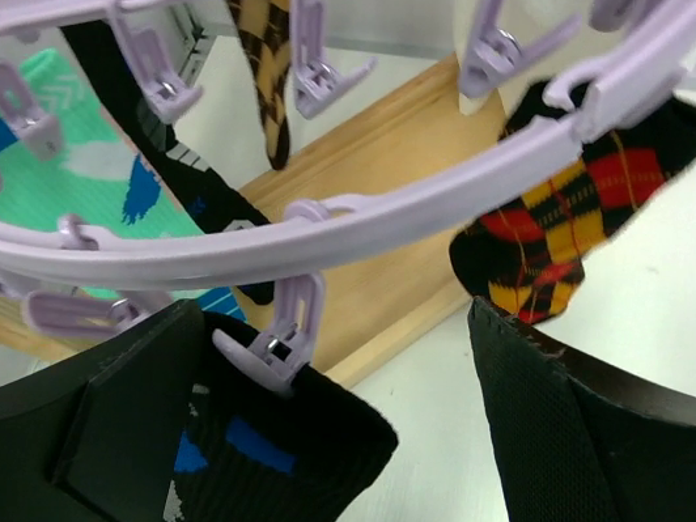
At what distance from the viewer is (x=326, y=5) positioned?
0.662 m

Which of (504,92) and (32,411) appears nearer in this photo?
(32,411)

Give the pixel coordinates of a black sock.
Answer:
(296,445)

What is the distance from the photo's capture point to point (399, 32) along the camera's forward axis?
66.9 cm

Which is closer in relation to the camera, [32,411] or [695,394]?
[32,411]

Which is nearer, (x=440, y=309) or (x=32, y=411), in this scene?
(x=32, y=411)

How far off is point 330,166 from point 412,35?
0.754ft

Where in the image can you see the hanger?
(425, 211)

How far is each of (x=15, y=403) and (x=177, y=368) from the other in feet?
0.177

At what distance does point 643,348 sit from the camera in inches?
19.75

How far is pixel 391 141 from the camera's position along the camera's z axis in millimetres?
613

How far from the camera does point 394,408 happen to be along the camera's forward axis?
49.9 centimetres

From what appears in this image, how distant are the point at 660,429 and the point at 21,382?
0.317 feet

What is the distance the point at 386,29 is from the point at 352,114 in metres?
0.134

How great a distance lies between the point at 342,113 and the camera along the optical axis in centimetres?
64.4

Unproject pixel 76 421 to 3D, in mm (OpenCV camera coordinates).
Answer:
(-43, 25, 79)

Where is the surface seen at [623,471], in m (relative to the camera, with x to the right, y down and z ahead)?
(0.037, 0.028, 0.070)

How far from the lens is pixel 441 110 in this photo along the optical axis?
625 mm

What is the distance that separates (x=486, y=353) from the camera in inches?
5.29
